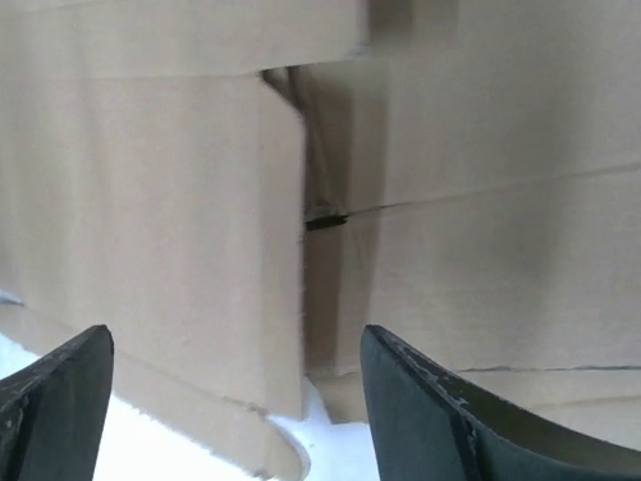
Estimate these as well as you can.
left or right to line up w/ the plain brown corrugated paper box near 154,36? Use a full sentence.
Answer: From the hand's current position, the plain brown corrugated paper box near 154,36 is to the left.
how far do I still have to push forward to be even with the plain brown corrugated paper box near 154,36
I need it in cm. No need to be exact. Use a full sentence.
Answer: Measured along the approach axis, the fingertips are short of the plain brown corrugated paper box near 154,36 by 11 cm.
